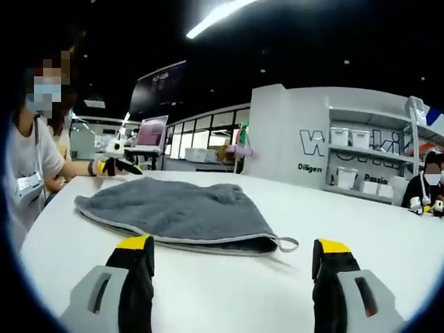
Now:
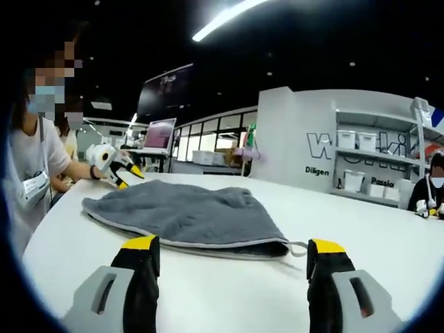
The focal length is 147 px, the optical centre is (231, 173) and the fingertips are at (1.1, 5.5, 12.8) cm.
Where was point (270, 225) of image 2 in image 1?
[260, 220]
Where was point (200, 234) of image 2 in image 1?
[189, 230]
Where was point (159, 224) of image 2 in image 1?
[148, 220]
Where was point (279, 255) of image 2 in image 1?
[268, 251]
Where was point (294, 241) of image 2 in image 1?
[282, 237]
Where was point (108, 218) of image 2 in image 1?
[99, 216]
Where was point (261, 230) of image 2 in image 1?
[250, 226]
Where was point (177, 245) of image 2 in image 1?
[166, 241]
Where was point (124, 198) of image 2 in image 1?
[115, 195]
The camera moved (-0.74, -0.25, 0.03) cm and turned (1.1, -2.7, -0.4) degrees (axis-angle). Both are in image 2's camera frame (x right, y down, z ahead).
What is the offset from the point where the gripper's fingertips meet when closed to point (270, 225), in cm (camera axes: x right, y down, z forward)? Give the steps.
Same point in image 1: (260, 220)
Lens distortion: small
With the camera's turn undone = (260, 220) rotated by (-1.1, 2.7, 0.4) degrees = (267, 224)
Disparity in x = 267 - 270 = -3 px, too small to triangulate
Depth ≈ 23.6 cm
Right of the camera ≈ 6.7 cm
Down from the camera ≈ 8.8 cm
From the fingertips = (right, down, depth) - fingertips = (6.7, 8.8, 23.6) - (1.1, 5.5, 12.8) = (5.6, 3.3, 10.8) cm
Between the fingers? no
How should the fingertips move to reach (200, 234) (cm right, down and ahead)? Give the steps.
Same point in image 1: (189, 230)
Lens distortion: small
With the camera's turn undone = (189, 230) rotated by (-1.1, 2.7, 0.4) degrees = (196, 232)
Disparity in x = 196 - 200 = -4 px, too small to triangulate
Depth ≈ 18.3 cm
Right of the camera ≈ -4.1 cm
Down from the camera ≈ 8.2 cm
From the fingertips = (right, down, depth) - fingertips = (-4.1, 8.2, 18.3) - (1.1, 5.5, 12.8) = (-5.2, 2.7, 5.5) cm
Between the fingers? no
